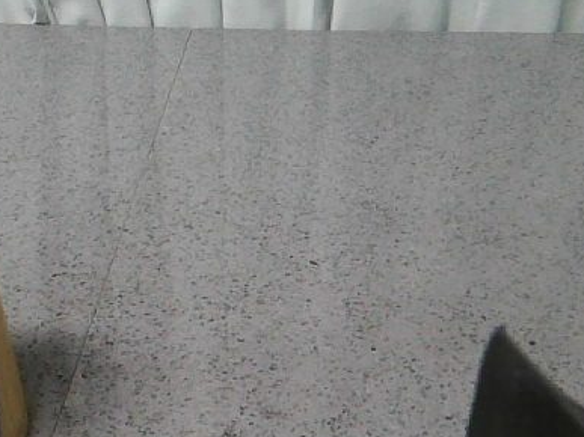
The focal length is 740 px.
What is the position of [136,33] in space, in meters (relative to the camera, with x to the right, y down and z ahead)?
(-0.154, -0.183, 0.726)

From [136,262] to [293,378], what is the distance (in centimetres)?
12.9

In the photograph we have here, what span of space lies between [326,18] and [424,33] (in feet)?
0.314

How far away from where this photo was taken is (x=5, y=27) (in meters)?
0.731

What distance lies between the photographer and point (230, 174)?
531 millimetres

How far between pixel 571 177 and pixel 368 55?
9.16 inches

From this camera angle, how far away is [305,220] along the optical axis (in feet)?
1.607

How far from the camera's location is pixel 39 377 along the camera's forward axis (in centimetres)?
37.2

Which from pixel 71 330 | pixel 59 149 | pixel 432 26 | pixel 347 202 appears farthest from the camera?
pixel 432 26

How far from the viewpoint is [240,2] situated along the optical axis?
73.0cm

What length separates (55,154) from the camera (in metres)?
0.544

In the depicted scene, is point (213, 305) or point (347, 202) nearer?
point (213, 305)

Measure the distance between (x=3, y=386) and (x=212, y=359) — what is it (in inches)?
4.46

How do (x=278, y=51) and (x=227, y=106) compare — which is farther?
(x=278, y=51)

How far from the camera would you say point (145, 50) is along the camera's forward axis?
2.287 ft

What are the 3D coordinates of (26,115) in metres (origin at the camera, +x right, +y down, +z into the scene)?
(-0.217, -0.085, 0.591)

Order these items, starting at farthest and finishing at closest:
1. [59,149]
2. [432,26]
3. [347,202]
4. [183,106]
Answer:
[432,26]
[183,106]
[59,149]
[347,202]

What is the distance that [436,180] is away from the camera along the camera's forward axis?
53.3 cm

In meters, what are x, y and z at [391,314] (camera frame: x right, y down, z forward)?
(0.055, 0.053, 0.423)

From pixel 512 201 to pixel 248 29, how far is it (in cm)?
34.5

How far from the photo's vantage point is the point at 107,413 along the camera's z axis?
1.169ft

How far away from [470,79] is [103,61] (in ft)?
1.074
